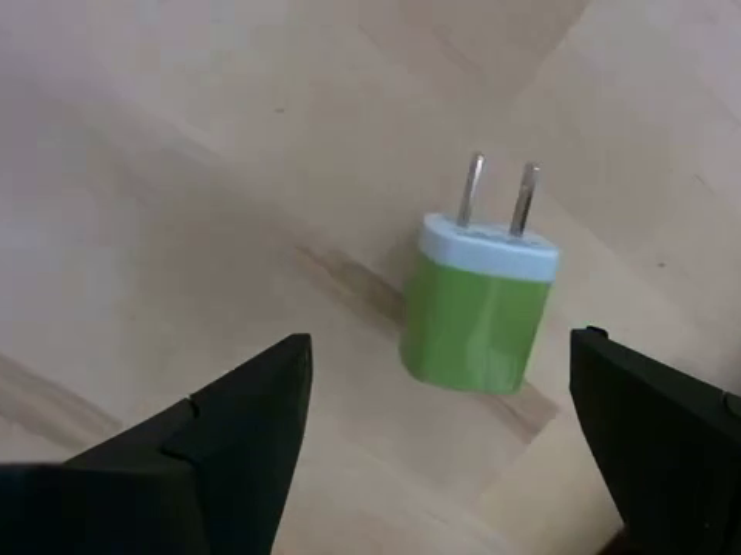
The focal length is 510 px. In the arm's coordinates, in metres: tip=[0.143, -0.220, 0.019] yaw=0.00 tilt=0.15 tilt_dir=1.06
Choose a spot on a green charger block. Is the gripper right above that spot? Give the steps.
Green charger block: at (477, 315)
Where the gripper would land: (447, 342)
Offset right in the image ≈ 0.007 m
Offset up in the image ≈ 0.006 m
Image right, in the arm's axes = (cos(yaw), sin(yaw)) = (cos(0.00), sin(0.00)) = (1.000, 0.000)
Image up, in the arm's axes = (-sin(yaw), cos(yaw)) = (0.000, 1.000)
Move = offset right · image right + offset up · image up = 0.007 · (1.000, 0.000) + 0.006 · (0.000, 1.000) = (0.007, 0.006) m
Goal = tip + move = (0.143, -0.220) + (0.007, 0.006) = (0.150, -0.214) m
Distance to move = √(0.007² + 0.006²) = 0.009 m
Lined up (within 0.02 m)? 0.009 < 0.02, so yes
